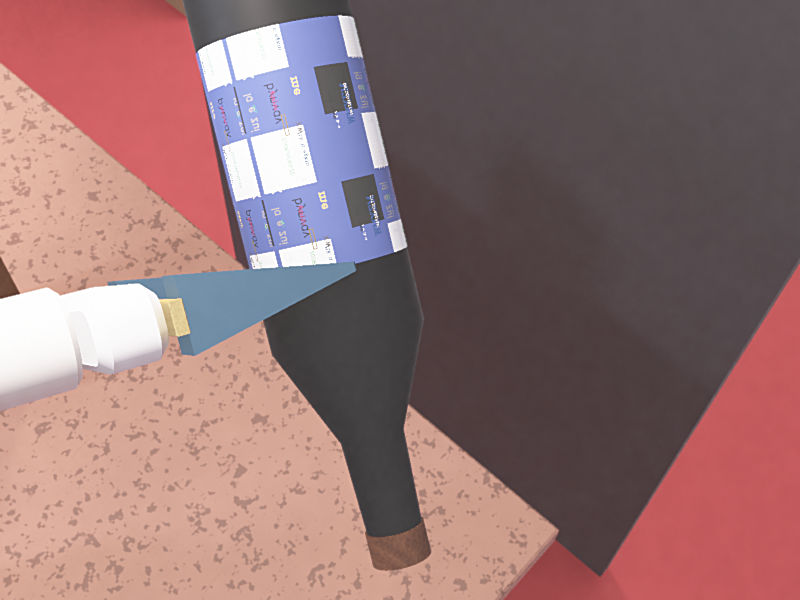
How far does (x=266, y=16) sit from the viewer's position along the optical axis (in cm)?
47.9

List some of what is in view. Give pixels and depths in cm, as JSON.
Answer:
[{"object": "bottle", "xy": [323, 214], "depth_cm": 48.9}]

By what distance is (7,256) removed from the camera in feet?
3.087

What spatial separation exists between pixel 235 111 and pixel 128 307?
0.365ft

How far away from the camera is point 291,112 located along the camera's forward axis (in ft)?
1.588

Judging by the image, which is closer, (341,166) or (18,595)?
(341,166)

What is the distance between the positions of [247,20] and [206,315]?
0.134 meters

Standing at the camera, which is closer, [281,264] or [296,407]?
[281,264]

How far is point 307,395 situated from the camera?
0.522 metres

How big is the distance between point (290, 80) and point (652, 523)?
133.0 centimetres

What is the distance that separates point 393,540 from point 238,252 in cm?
131.4

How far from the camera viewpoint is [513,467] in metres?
1.576

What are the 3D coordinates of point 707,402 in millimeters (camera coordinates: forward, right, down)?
(1103, 309, 103)

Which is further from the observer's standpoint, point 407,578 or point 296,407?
point 296,407

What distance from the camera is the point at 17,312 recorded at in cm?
44.6

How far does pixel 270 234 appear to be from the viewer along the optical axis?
496 mm

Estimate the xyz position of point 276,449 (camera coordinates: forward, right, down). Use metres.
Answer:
(0.857, -0.096, 0.117)

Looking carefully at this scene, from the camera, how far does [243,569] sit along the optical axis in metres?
0.808
